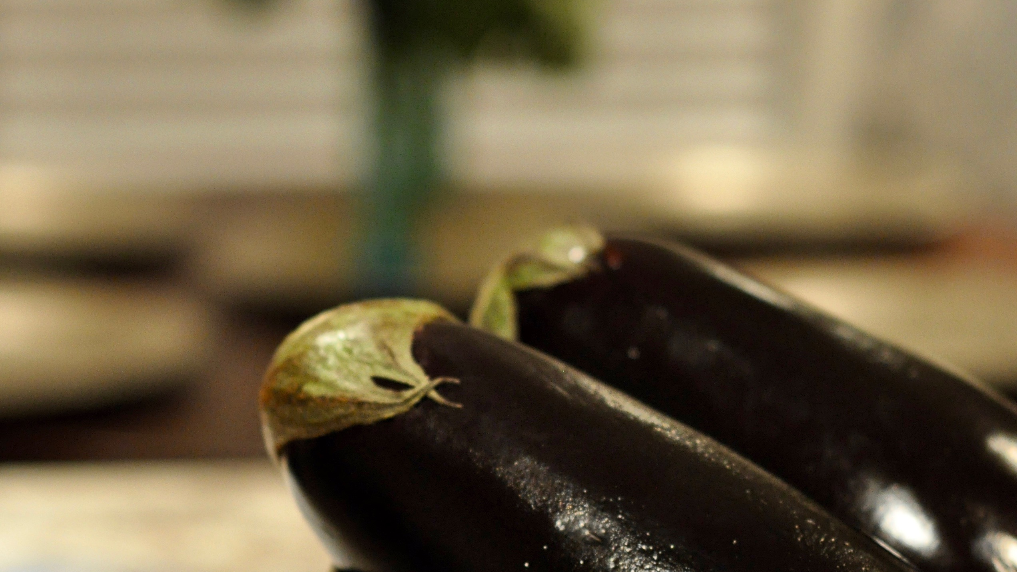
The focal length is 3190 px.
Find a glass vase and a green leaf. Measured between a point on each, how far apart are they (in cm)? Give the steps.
Glass vase: at (398, 168), depth ≈ 196.5 cm
Green leaf: at (349, 371), depth ≈ 82.7 cm
Difference across the image ≈ 12.7 cm
Depth difference = 196.5 - 82.7 = 113.8 cm
Distance = √(difference across the image² + depth difference²) = √(12.7² + 113.8²) = 114.5 cm
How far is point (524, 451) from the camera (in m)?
0.81
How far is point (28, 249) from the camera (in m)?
2.09
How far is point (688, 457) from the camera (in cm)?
80.5
